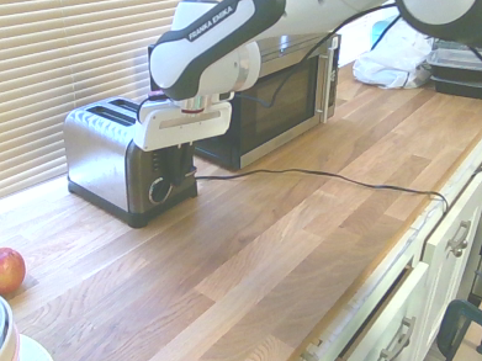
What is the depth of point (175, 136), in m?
0.886
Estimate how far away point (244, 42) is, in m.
0.636
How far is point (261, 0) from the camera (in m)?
0.590
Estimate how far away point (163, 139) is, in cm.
87.0
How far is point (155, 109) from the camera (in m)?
0.837
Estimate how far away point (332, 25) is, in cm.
61.1
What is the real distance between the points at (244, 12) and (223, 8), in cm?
3.4
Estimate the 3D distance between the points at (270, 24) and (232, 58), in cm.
14.7
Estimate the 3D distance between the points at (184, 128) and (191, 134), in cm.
2.4
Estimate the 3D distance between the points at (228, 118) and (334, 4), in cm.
41.2
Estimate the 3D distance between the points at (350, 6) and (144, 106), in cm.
39.0
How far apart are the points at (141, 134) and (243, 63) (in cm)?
21.8
